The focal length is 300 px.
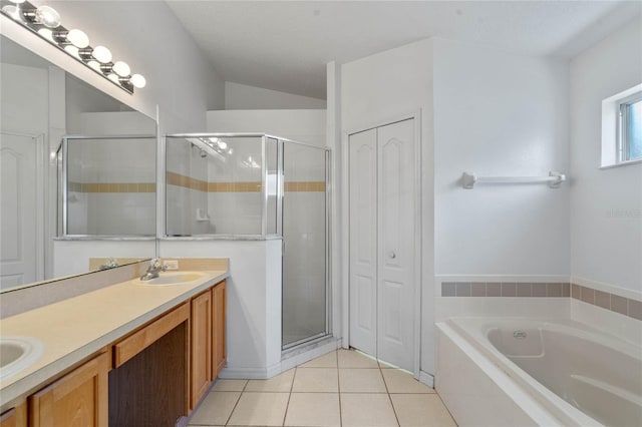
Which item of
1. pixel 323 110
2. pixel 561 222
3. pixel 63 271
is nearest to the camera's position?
pixel 63 271

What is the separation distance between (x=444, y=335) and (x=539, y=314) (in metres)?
0.83

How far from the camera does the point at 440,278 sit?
2.21 metres

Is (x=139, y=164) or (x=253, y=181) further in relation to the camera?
(x=253, y=181)

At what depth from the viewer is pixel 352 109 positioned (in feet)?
9.11

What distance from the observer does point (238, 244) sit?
2.29 meters

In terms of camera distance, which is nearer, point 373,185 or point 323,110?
point 373,185

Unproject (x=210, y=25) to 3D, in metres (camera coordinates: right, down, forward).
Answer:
(-0.92, -1.56, 2.52)

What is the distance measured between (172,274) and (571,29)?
3113 mm

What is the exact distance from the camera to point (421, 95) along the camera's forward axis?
2295mm

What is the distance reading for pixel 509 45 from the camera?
2182 mm

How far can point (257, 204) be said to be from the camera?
2.52 meters

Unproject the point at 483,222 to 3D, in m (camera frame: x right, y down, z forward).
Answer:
(1.19, 0.06, 2.23)

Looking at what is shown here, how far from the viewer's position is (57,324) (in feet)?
3.65

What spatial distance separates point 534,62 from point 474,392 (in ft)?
7.54

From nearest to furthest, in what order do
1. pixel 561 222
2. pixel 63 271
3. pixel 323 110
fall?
pixel 63 271, pixel 561 222, pixel 323 110

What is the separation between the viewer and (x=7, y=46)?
1.18 metres

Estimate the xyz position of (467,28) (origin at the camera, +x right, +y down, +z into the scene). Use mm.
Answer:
(1014, -1277, 2098)

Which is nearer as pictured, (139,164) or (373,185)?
(139,164)

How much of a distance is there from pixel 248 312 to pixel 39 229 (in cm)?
136

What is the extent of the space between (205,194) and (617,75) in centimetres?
313

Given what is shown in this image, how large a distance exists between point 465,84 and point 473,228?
106cm

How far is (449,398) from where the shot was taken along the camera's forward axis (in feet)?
6.15
